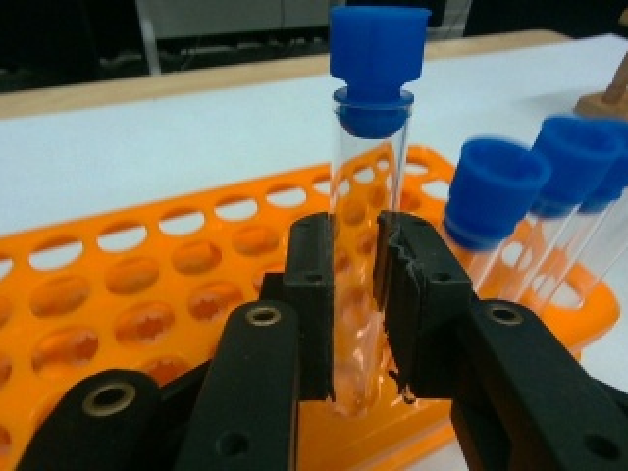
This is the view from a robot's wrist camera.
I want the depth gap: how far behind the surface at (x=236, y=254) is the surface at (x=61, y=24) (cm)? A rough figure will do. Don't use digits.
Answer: one hundred twenty-two centimetres
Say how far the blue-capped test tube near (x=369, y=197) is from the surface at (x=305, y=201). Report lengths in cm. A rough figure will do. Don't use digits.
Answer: eleven centimetres
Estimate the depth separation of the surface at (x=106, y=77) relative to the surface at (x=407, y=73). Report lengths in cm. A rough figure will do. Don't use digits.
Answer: one hundred seventy-one centimetres
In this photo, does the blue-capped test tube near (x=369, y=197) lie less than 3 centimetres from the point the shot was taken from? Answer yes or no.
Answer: no
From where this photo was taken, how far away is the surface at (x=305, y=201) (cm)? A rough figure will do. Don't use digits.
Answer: eighteen centimetres
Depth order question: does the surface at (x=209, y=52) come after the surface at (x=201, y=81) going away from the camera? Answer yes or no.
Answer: yes
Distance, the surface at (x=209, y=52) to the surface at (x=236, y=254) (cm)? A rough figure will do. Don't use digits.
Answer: two hundred thirteen centimetres
